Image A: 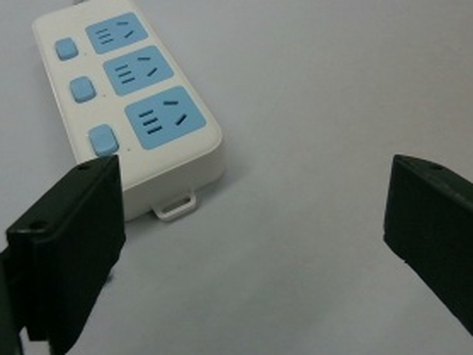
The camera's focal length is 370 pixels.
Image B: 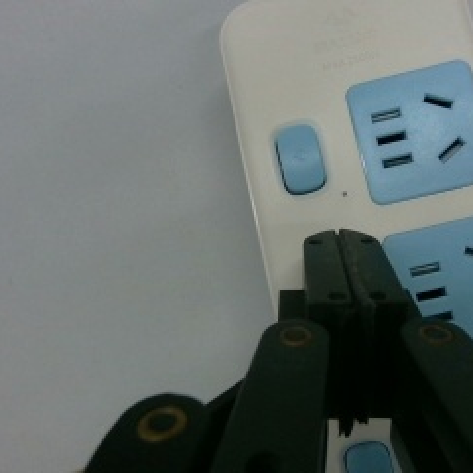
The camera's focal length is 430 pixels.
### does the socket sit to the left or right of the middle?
Right.

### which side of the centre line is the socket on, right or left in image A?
Left.

